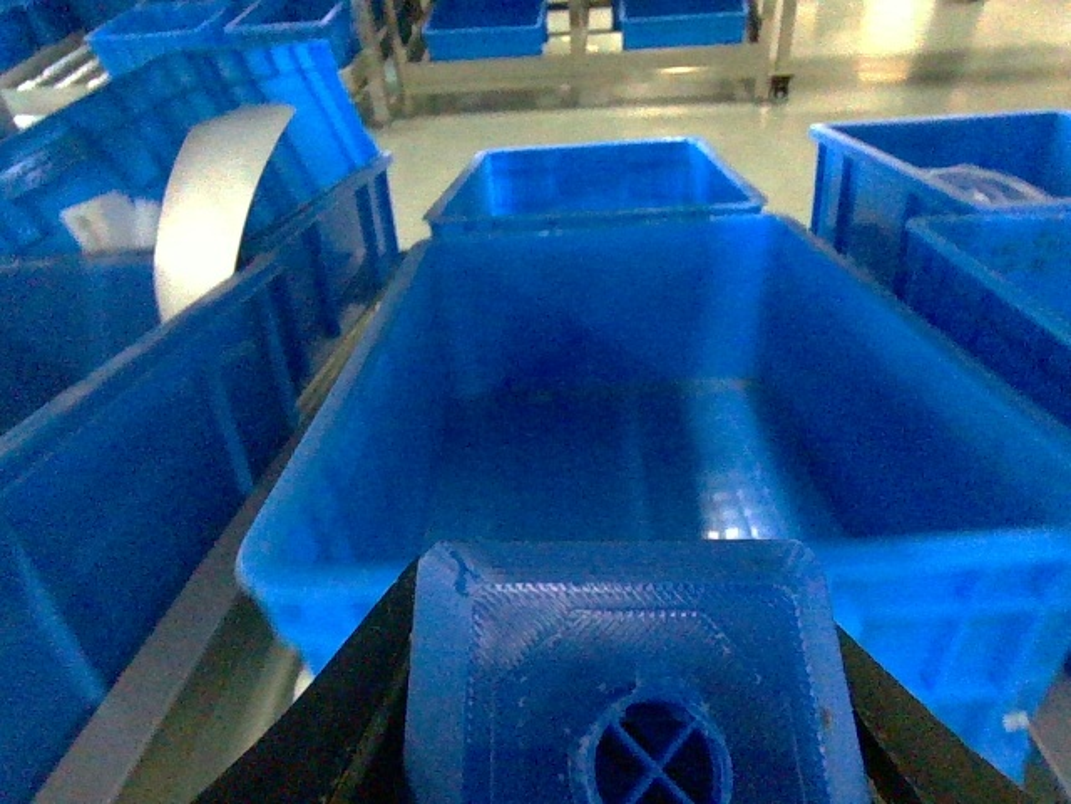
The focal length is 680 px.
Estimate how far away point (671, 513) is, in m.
0.49
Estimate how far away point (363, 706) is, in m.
0.06
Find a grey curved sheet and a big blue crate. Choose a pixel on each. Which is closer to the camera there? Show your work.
Grey curved sheet: at (208, 191), depth ≈ 53.1 cm
Big blue crate: at (502, 553), depth ≈ 6.9 cm
Compare the depths: 6.9 < 53.1
Closer to the camera: big blue crate
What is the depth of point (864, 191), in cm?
79.1
